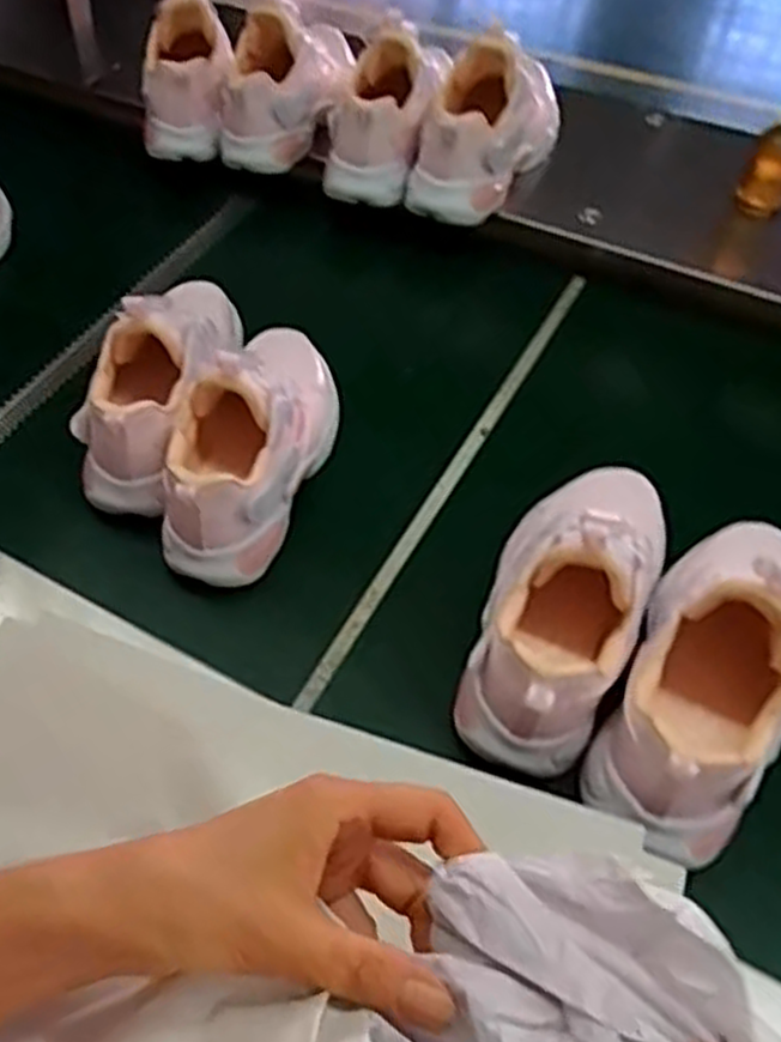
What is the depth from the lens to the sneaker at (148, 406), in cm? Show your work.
Edges: (209, 281), (98, 509)
True size parallel to the image plane ≈ 17.8 cm
Apparent size = sqrt((209 - 98)^2 + (509 - 281)^2) = 254 px
Focal length ≈ 910 px
Depth = focal length * true size / apparent size = 910 * 17.8 / 254 = 63.8 cm
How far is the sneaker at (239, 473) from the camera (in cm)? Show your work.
Edges: (304, 334), (182, 576)
True size parallel to the image plane ≈ 18.0 cm
Apparent size = sqrt((304 - 182)^2 + (576 - 334)^2) = 271 px
Depth = focal length * true size / apparent size = 910 * 18.0 / 271 = 60.4 cm
